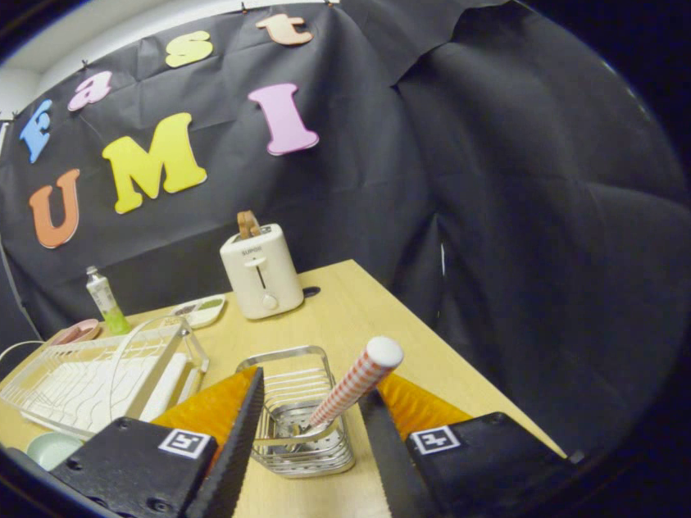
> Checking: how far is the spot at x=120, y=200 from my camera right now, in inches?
24.0 in
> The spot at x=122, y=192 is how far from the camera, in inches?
23.9 in
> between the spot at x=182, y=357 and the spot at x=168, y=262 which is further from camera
the spot at x=168, y=262
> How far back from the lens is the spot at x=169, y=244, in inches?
27.1 in
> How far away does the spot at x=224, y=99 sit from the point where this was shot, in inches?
25.8 in
